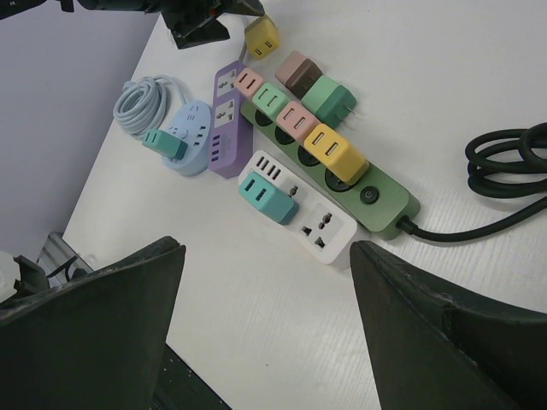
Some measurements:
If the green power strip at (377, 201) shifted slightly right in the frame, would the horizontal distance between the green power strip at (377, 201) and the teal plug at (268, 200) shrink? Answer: No.
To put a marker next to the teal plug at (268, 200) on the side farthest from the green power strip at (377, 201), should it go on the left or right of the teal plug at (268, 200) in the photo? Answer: Left.
